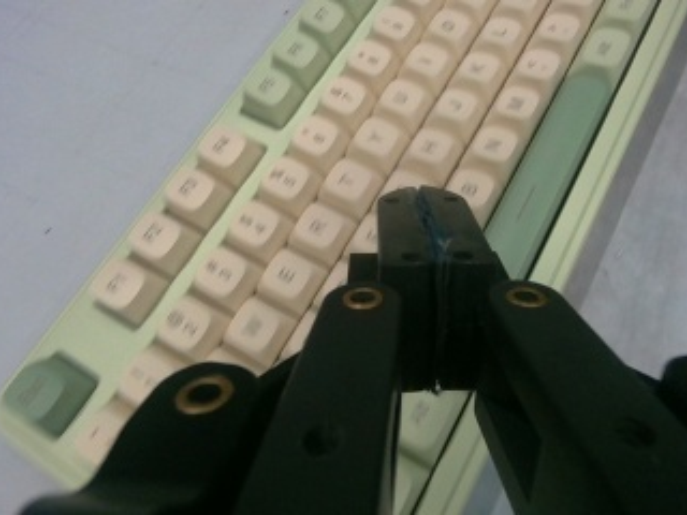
Operator: Camera's view: is rightward or leftward the way to push the green space bar at [554, 162] so it ends up touching the cream letter keys at [293, 243]?
Robot: Leftward
Operator: If the photo is trimmed a little at a time from the top, which of the green space bar at [554, 162] or the cream letter keys at [293, 243] gets cut off first?
Robot: The green space bar
Operator: Which way, right or left in the image, would the green space bar at [554, 162] be shoved if the cream letter keys at [293, 243] were pushed straight into it?
Robot: Right
